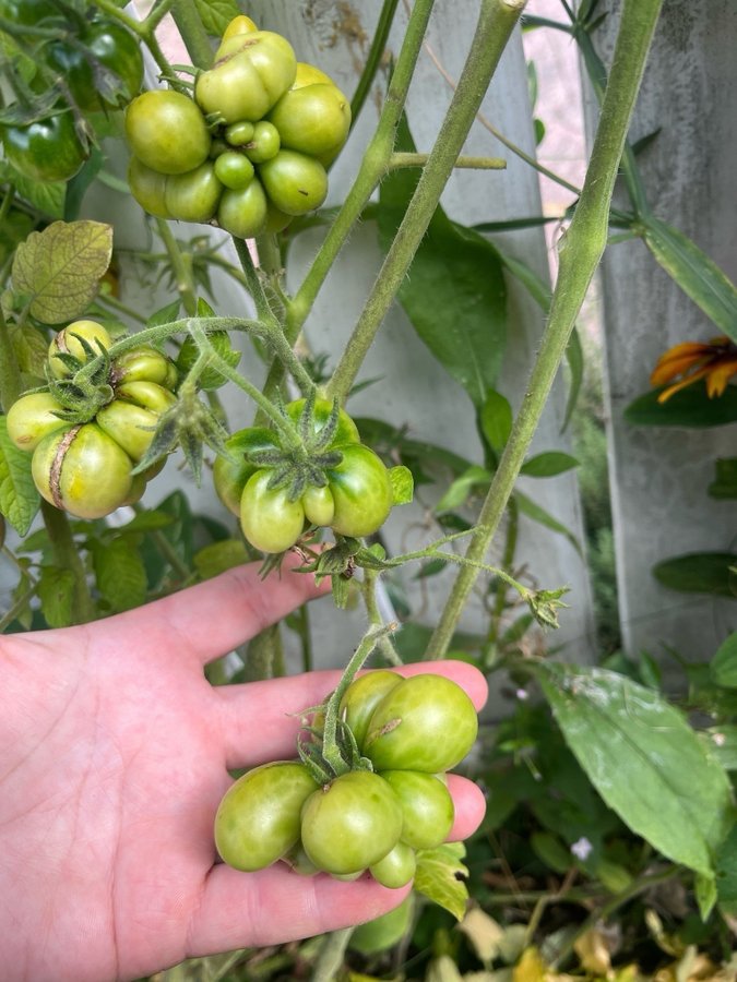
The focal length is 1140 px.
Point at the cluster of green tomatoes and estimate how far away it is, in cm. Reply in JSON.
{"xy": [359, 794], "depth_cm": 30.3}
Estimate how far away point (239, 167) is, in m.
0.284
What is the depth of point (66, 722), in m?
0.398
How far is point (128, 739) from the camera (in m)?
0.404
